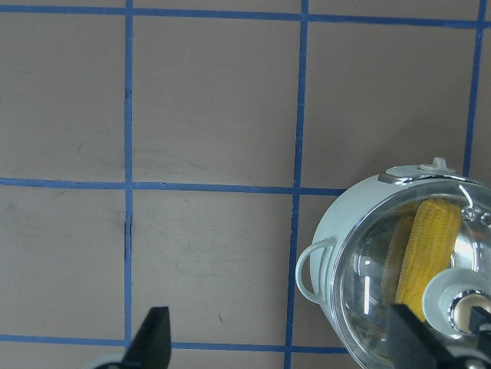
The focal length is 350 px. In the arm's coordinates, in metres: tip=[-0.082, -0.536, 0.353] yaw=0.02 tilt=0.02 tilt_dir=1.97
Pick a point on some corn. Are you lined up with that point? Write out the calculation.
Corn: pixel (437, 219)
Going straight down, the gripper lands at: (258, 204)
Gap right in the picture ~ 0.211 m
Gap up in the picture ~ -0.006 m
Picture right, in the arm's axes = (cos(yaw), sin(yaw)) = (cos(0.02), sin(0.02)) = (1.000, 0.020)
Picture up, in the arm's axes = (-sin(yaw), cos(yaw)) = (-0.020, 1.000)
Move = gap right * picture right + gap up * picture up = 0.211 * (1.000, 0.020) + (-0.006) * (-0.020, 1.000) = (0.211, -0.002) m
Goal = tip + move = (-0.082, -0.536) + (0.211, -0.002) = (0.129, -0.538) m
Distance to move = sqrt(0.211**2 + (-0.002)**2) = 0.211 m
Lined up (within 0.02 m)? 0.211 >= 0.02, so no
